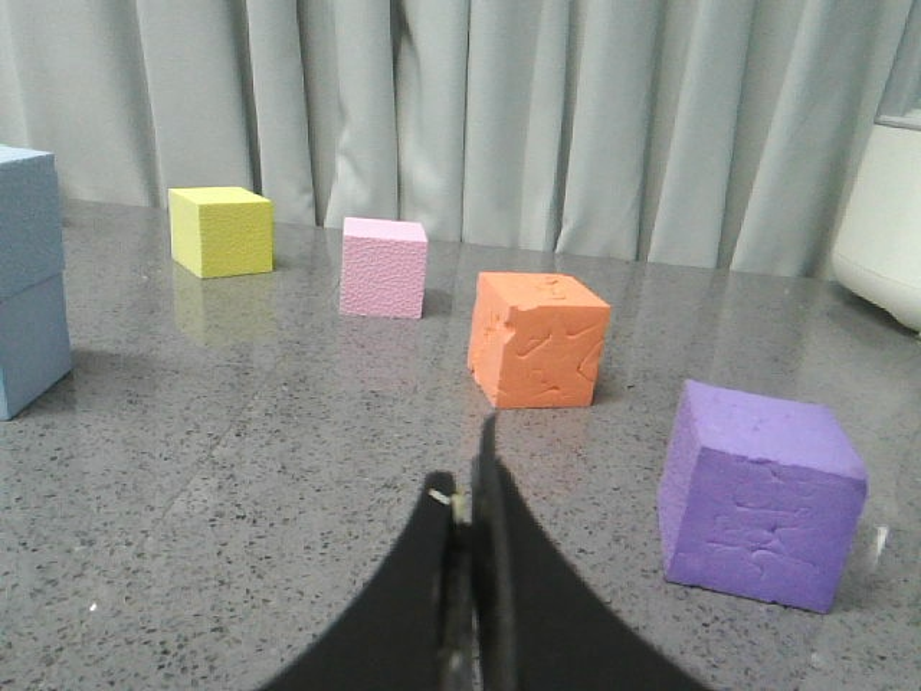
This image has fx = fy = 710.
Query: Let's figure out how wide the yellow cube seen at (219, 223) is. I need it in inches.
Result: 3.2 inches, roughly.
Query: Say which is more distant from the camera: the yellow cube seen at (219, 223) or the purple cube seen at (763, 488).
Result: The yellow cube, by depth.
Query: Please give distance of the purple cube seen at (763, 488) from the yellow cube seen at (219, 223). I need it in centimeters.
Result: They're about 44.3 centimeters apart.
